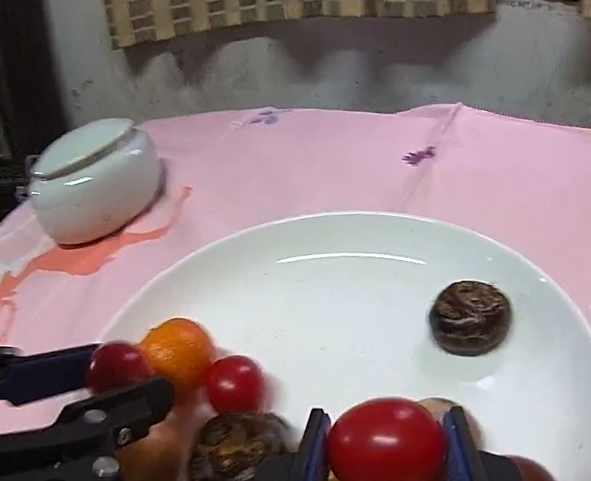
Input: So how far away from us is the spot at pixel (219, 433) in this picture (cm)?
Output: The spot at pixel (219, 433) sits about 16.7 centimeters away.
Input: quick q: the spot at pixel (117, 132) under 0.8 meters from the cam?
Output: Yes.
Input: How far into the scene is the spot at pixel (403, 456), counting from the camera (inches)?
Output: Its depth is about 3.6 inches.
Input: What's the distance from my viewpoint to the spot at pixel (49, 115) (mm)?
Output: The spot at pixel (49, 115) sits about 1276 millimeters away.
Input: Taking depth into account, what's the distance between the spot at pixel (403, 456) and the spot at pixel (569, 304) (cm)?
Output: Roughly 14.3 centimeters.
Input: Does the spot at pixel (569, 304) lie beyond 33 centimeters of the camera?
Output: No.
